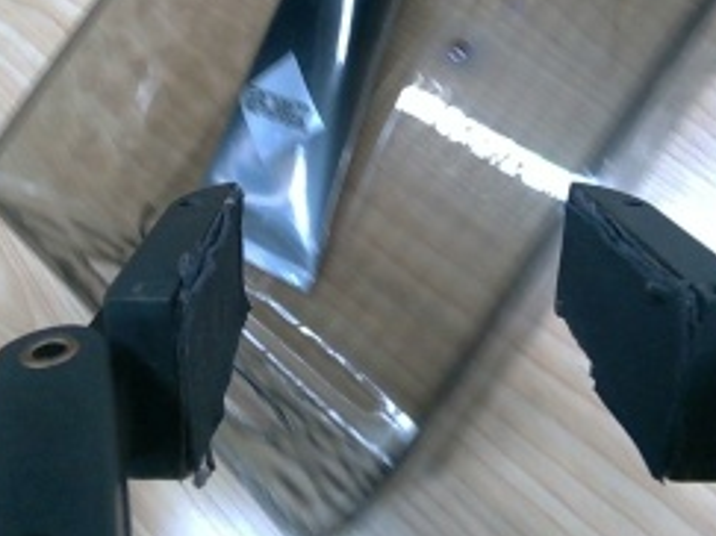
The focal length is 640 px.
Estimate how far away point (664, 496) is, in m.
0.174
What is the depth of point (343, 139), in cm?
22.2
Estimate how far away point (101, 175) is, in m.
0.232
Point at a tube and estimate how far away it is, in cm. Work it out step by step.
Position in the image: (319, 92)
Edge pixels: (259, 52), (369, 85)
Size in pixels = sqrt((369 - 259)^2 + (85 - 52)^2) = 115 px
True size: about 4.1 cm
Depth = focal length * true size / size in pixels = 640 * 4.1 / 115 = 22.8 cm
